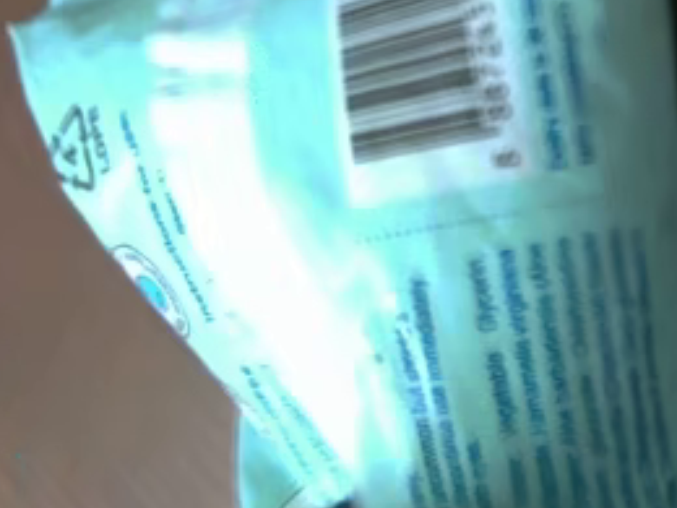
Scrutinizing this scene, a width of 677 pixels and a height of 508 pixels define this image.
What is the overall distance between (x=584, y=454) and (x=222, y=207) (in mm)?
39

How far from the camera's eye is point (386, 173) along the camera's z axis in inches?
2.78

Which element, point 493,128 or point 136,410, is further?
point 136,410

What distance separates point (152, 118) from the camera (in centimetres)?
8.6

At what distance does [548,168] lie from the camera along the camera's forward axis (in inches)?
2.62

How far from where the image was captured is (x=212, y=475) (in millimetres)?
142

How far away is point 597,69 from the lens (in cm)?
6.6

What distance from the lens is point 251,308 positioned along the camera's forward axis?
0.081m

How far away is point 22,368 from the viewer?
0.554 feet

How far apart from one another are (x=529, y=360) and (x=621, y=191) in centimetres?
1.6

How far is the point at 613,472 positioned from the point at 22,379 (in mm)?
128

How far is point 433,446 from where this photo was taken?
0.234 feet

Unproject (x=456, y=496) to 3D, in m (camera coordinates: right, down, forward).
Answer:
(0.010, 0.020, 0.071)

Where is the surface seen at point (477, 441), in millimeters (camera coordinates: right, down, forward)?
(12, 16, 70)

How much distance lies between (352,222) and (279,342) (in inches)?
0.57

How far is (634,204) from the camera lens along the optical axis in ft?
0.221

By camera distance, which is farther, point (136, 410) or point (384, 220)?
point (136, 410)

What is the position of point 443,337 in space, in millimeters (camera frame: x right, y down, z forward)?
(9, 7, 70)

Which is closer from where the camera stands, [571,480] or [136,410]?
[571,480]
